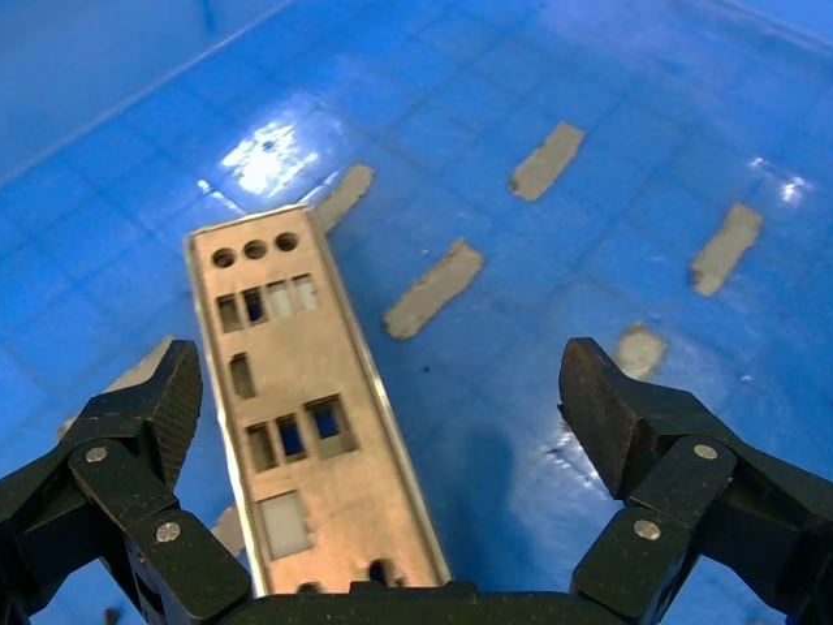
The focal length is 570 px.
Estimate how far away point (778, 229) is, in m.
0.210
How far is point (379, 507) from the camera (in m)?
0.147
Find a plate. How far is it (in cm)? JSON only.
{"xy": [302, 392], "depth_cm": 16.3}
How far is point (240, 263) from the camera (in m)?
0.186
